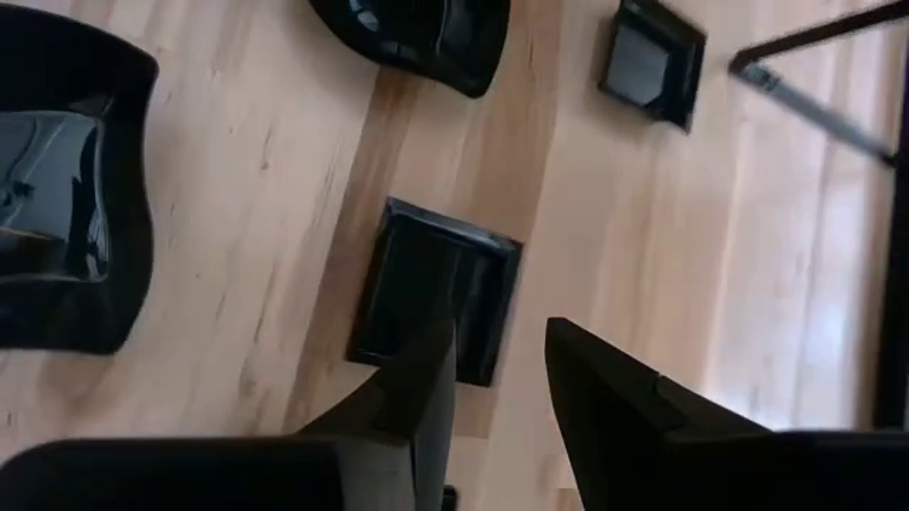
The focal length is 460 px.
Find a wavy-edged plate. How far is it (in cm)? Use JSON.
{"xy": [64, 199], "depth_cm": 13.8}
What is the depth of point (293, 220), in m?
0.173
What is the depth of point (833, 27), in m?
0.232
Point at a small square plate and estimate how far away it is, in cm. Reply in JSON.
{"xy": [432, 290], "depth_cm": 19.2}
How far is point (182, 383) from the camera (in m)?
0.156
